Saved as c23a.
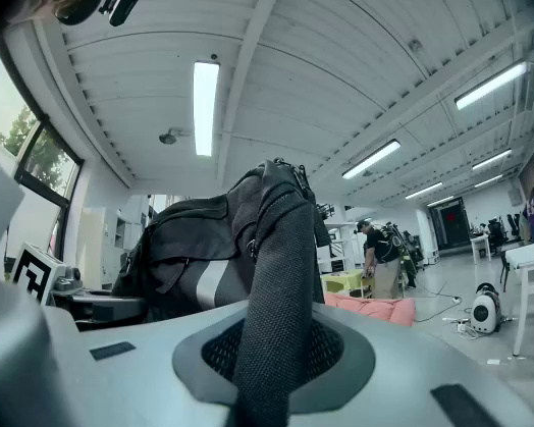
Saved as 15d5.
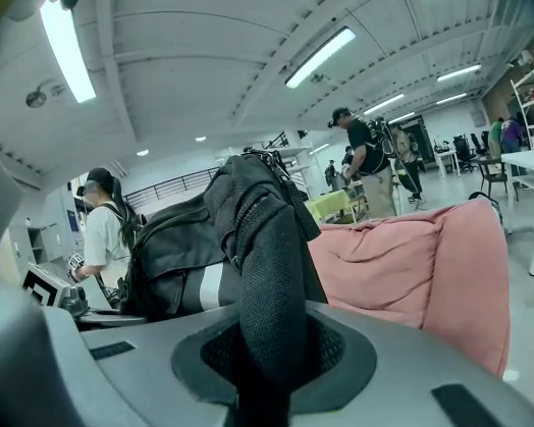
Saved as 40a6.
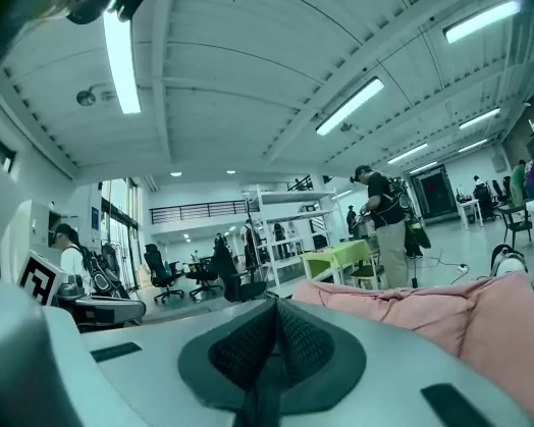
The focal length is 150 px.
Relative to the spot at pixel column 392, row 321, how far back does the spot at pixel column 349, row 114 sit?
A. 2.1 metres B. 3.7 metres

A.

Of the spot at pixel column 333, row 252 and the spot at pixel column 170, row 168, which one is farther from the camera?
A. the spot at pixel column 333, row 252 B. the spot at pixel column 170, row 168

B.

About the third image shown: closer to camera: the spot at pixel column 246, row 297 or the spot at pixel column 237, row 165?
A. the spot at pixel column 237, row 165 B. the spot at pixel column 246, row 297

B.

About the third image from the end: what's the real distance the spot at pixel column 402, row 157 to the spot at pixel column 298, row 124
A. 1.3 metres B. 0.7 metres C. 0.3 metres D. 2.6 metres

D.

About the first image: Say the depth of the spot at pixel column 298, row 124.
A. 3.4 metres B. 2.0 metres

B.

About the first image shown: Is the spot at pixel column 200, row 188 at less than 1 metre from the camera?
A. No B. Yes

A.

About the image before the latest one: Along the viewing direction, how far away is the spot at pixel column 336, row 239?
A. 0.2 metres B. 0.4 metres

B.

